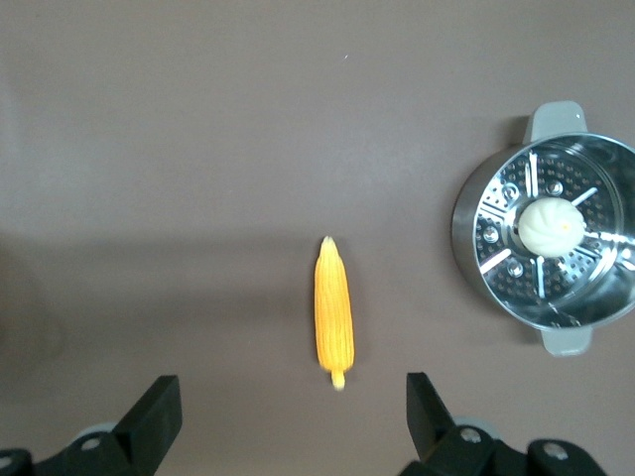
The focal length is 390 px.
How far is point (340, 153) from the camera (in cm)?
51.8
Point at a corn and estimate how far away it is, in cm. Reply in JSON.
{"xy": [333, 321], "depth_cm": 50.4}
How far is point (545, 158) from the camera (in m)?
0.502
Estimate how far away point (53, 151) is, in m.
0.518
